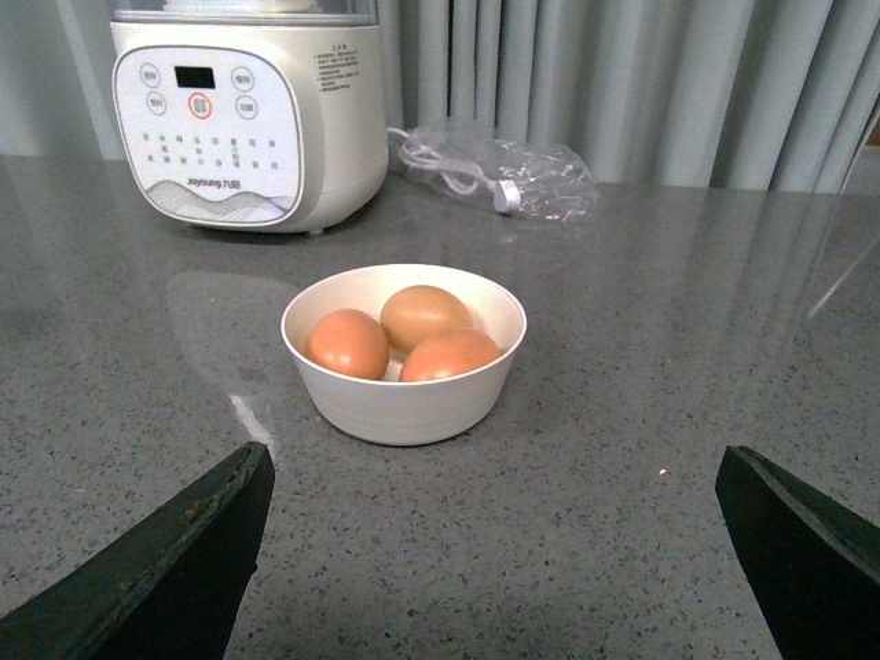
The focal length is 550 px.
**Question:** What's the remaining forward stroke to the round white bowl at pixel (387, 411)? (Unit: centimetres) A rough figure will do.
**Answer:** 11 cm

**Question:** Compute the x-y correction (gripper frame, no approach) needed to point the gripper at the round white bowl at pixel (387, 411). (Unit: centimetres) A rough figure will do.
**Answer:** Left by 3 cm, then down by 7 cm

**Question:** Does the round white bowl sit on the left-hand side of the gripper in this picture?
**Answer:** Yep

